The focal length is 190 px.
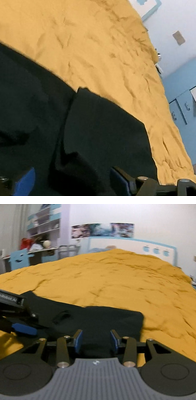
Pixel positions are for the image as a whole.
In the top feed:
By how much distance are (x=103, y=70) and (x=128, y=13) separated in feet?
3.287

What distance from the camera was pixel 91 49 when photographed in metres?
0.483

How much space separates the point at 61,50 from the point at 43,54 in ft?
0.213

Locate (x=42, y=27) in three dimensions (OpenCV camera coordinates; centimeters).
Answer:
(-10.6, -14.3, 36.0)

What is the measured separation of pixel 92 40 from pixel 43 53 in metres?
0.264

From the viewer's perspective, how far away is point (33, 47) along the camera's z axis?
29.5 cm

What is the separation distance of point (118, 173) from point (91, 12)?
79.3cm

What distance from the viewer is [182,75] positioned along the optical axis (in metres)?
2.122

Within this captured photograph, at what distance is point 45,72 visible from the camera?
0.831 ft

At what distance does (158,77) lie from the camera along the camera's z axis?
1.145 m

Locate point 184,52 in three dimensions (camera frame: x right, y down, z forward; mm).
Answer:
(1033, -566, 2109)

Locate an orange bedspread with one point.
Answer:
[45,17]

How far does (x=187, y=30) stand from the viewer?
1931 mm

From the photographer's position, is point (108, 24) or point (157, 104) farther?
point (108, 24)

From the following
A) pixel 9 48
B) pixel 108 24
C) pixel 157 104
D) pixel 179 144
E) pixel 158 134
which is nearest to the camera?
pixel 9 48

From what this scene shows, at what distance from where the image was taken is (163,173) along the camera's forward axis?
1.267 feet

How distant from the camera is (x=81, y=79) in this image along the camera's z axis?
356mm

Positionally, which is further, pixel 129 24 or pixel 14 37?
pixel 129 24
